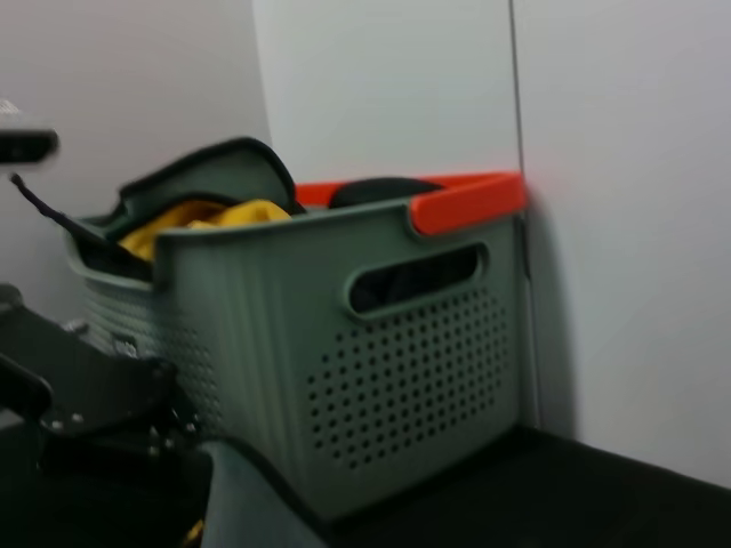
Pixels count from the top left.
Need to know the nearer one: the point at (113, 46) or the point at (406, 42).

The point at (406, 42).

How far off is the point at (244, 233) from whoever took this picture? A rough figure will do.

0.36 m.

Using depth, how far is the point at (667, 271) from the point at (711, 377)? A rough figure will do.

0.07 m.

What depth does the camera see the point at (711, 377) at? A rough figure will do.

0.42 m.

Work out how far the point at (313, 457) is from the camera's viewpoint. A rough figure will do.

0.41 m.

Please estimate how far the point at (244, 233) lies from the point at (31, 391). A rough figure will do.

0.13 m.

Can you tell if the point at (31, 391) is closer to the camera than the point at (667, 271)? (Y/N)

Y.

